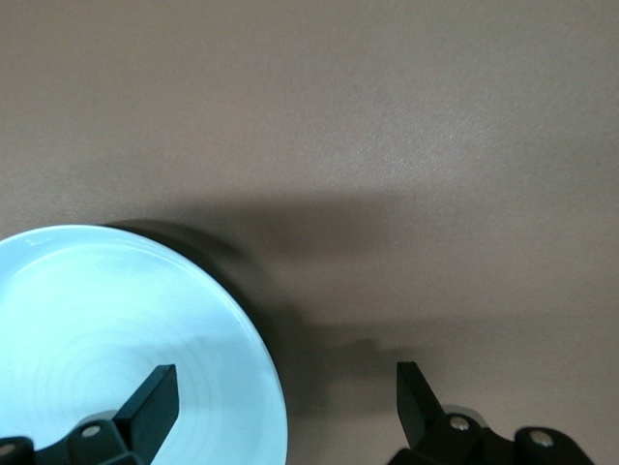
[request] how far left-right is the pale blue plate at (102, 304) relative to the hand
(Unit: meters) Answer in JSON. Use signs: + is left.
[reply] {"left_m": 0.092}
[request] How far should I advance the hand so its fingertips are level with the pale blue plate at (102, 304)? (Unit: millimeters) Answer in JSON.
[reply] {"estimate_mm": 23}
